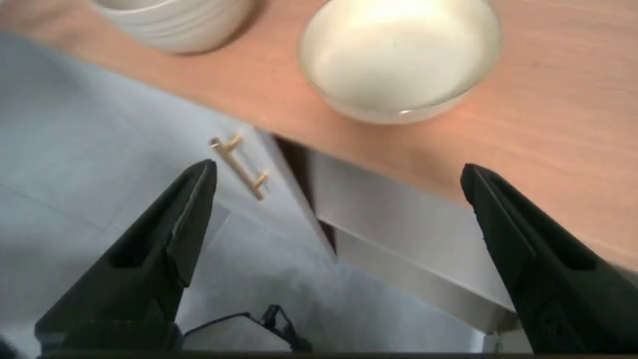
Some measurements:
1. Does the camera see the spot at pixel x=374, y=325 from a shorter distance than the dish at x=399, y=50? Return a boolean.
false
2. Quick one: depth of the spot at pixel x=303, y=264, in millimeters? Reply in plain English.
The spot at pixel x=303, y=264 appears at a camera distance of 943 millimeters.
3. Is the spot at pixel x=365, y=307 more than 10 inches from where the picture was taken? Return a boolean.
true
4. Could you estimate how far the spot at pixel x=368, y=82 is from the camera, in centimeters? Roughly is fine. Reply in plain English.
From the viewpoint of this photo, the spot at pixel x=368, y=82 is 25 centimeters away.
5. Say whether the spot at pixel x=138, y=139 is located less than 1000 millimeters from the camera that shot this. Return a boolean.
true
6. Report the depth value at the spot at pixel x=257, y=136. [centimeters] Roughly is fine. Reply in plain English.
From where the picture was taken, the spot at pixel x=257, y=136 is about 33 centimeters away.
